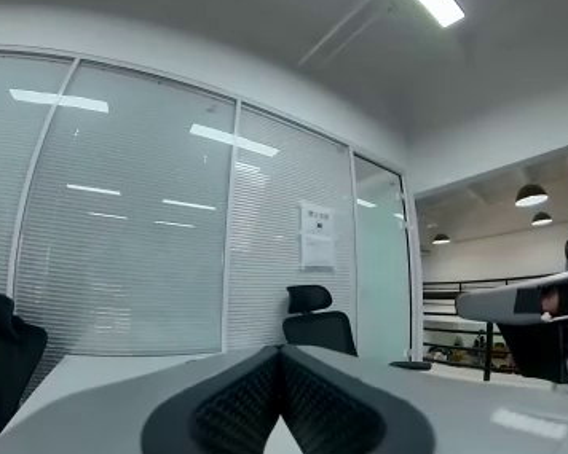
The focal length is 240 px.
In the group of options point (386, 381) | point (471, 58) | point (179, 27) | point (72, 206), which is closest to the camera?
point (386, 381)

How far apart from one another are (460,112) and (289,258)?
2.77 metres

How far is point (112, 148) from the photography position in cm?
108.9

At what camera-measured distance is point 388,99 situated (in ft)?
9.82

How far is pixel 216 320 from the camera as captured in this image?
1236 mm

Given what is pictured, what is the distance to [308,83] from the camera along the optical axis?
2103 mm

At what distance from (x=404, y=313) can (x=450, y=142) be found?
2060 mm

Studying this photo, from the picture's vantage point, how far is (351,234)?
1.98 m

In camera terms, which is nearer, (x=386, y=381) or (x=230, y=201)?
(x=386, y=381)

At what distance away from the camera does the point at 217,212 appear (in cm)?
136.6

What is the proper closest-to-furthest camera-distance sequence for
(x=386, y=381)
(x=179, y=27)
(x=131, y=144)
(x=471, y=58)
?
(x=386, y=381) < (x=131, y=144) < (x=179, y=27) < (x=471, y=58)

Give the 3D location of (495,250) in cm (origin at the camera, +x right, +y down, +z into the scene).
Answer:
(409.8, 45.3, 378.5)

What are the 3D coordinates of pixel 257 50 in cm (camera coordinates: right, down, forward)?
(-22.6, -155.9, 183.1)

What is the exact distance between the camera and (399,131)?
9.732 feet

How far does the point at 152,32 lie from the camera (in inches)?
51.45

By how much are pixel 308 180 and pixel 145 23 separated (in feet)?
5.67

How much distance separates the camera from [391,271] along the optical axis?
7.469 ft

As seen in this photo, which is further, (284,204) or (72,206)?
(284,204)

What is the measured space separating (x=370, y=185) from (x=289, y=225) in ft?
3.91

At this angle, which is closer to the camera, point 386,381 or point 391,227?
point 386,381

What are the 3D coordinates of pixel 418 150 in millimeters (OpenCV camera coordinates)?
(1746, -996, 2813)

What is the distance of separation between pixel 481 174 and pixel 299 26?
2495 millimetres

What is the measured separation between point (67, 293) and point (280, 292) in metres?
1.17
